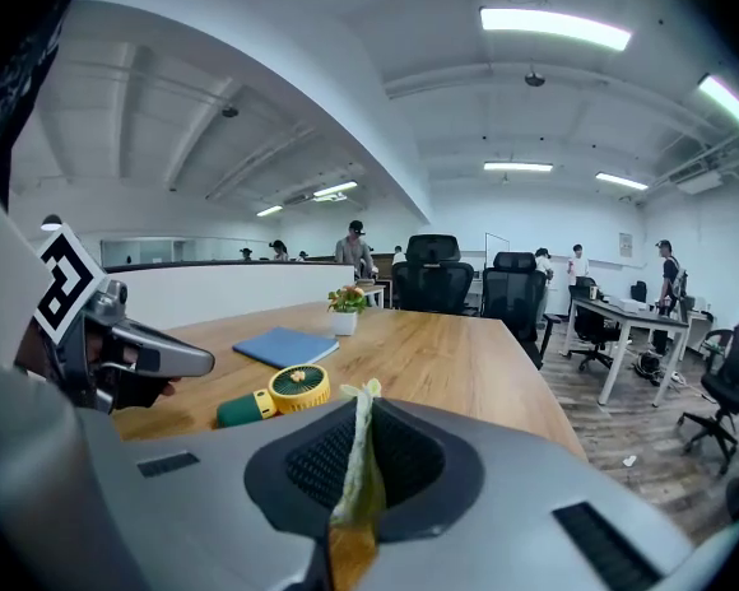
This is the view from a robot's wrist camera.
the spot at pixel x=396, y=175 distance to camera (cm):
247
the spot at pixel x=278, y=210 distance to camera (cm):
572
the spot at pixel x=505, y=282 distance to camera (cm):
143
